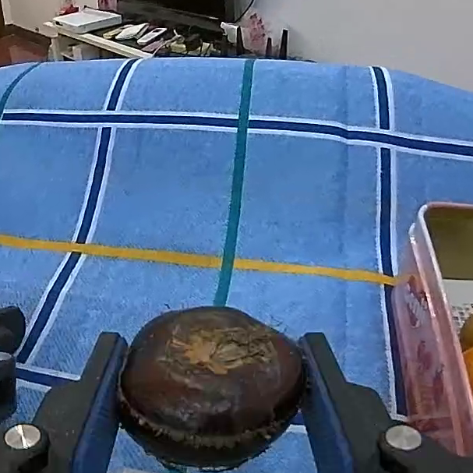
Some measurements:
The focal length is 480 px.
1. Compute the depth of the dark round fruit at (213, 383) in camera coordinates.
Roughly 9cm from the viewpoint.
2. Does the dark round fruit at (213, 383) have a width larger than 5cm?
nope
